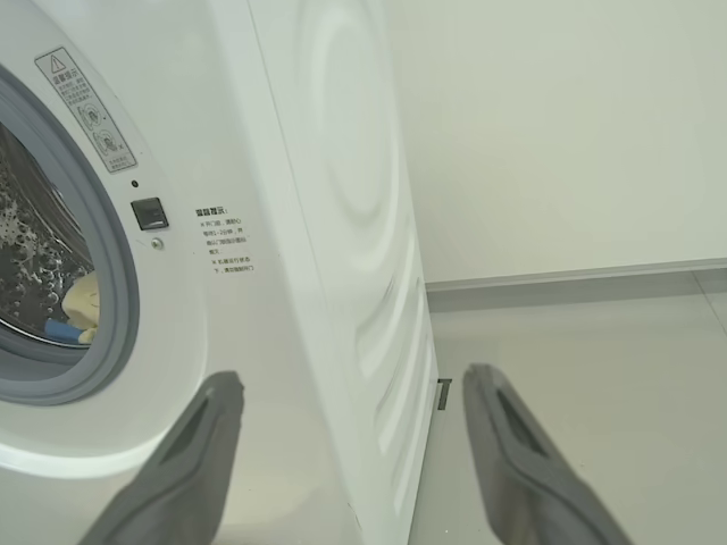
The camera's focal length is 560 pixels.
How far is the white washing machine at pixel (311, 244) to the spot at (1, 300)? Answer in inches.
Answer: Roughly 15.8 inches.
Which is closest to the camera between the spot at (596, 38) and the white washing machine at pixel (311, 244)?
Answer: The white washing machine at pixel (311, 244).
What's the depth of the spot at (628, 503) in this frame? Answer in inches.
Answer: Roughly 25.6 inches.
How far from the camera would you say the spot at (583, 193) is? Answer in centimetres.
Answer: Roughly 96.8 centimetres.
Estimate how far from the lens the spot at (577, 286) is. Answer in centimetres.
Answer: Roughly 113.8 centimetres.
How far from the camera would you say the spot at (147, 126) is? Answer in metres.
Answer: Roughly 0.347 metres.
